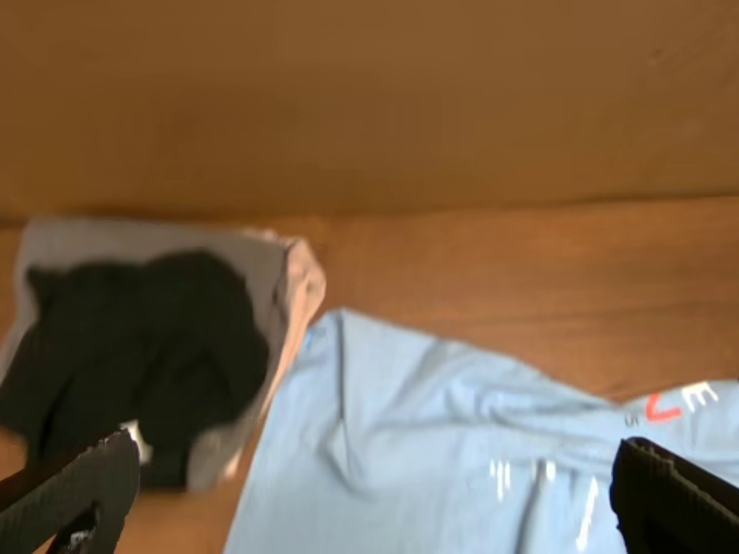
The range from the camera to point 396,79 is 477mm.
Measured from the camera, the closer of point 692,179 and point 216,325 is point 216,325.
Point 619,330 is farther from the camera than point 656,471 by 522mm.
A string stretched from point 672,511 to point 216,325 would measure 430mm.
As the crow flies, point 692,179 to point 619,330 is 241mm.
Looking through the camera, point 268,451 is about 538mm away.
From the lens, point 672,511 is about 76mm away.
